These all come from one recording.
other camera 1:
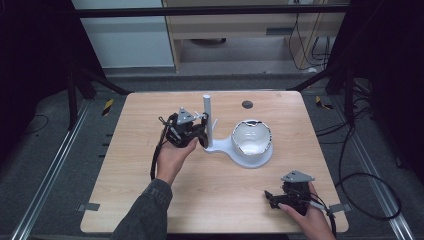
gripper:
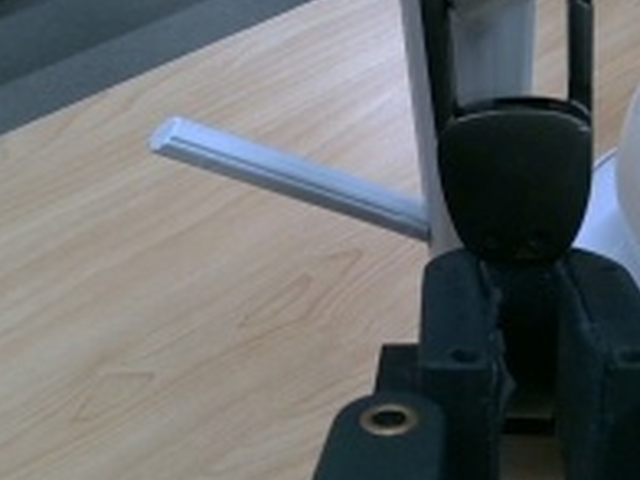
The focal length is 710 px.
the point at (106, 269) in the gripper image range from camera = 33.2 cm
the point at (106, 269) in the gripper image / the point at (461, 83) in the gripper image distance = 27.1 cm
